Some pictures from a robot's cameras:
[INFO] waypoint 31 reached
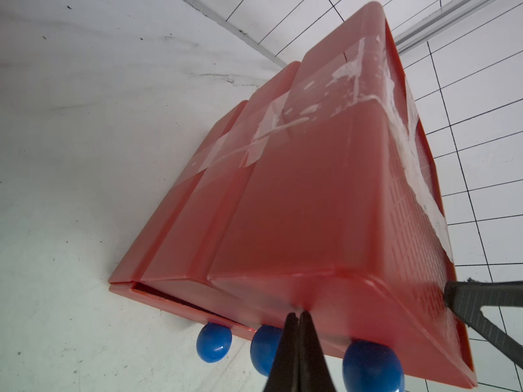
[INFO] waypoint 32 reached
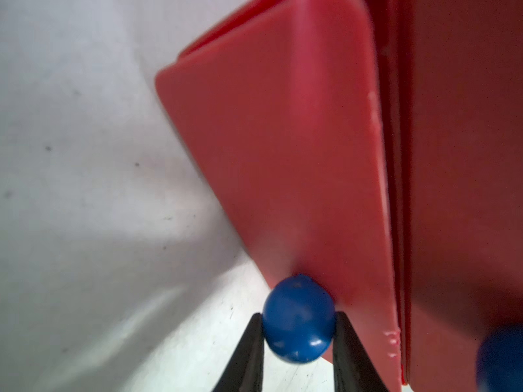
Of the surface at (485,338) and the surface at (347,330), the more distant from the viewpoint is the surface at (347,330).
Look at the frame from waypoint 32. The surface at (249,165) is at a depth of 7.0cm.
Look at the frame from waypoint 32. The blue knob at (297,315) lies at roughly 8.1cm from the camera.
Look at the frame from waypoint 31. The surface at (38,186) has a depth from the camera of 18.7cm.
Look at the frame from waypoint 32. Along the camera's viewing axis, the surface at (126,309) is 8.0cm out.
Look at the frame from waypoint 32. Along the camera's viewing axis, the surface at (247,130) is 6.2cm out.
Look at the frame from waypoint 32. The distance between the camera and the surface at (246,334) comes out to 8.1cm.
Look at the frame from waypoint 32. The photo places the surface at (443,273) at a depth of 5.5cm.
